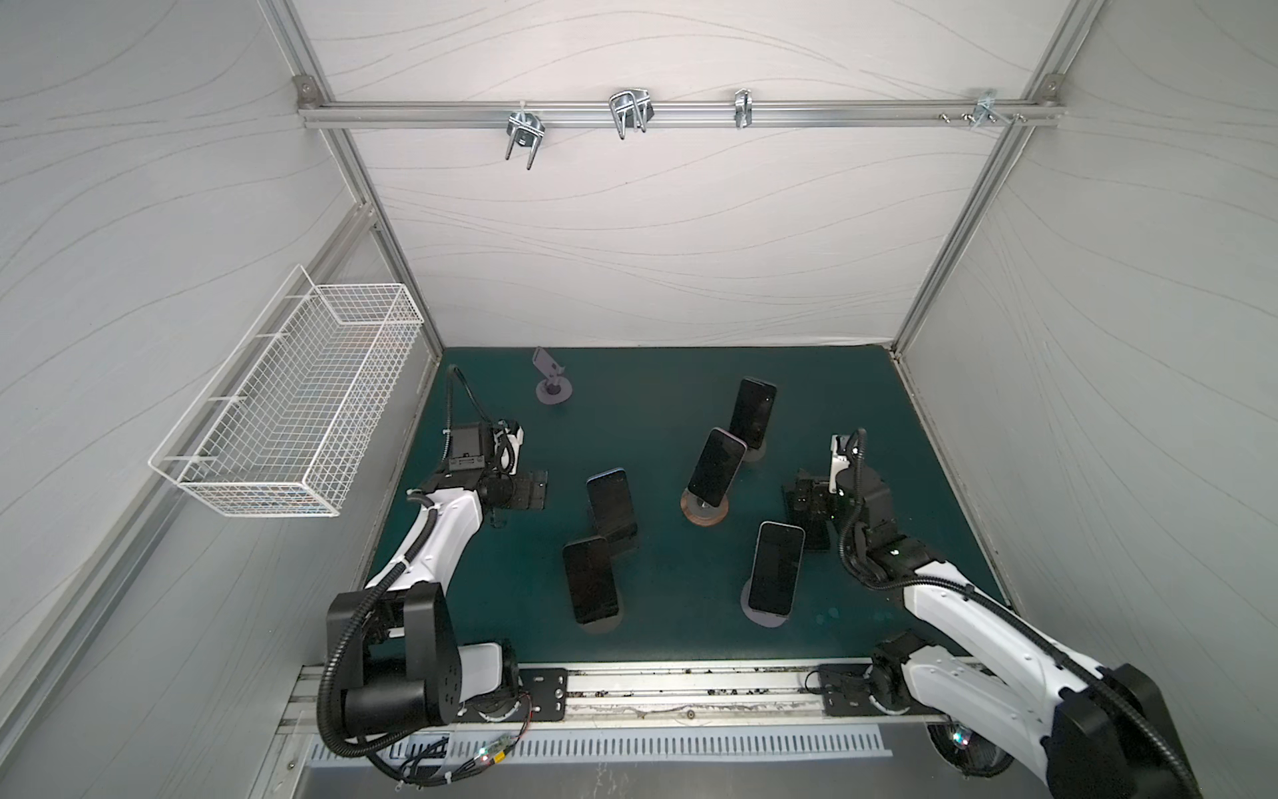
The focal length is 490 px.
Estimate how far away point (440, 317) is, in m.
1.20
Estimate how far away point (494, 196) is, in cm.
96.6
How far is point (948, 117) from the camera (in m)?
0.81
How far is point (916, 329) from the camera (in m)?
1.21
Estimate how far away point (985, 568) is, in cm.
89.0
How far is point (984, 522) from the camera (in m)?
0.99
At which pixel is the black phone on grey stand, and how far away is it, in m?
(803, 507), 0.814 m
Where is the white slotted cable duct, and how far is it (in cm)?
(441, 744), 73.2 cm
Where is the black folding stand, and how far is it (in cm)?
(625, 541), 88.4 cm
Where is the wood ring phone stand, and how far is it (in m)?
(696, 510), 0.957 m
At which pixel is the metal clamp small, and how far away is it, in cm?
(743, 117), 80.2 cm
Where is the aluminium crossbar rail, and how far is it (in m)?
(662, 112), 0.810 m
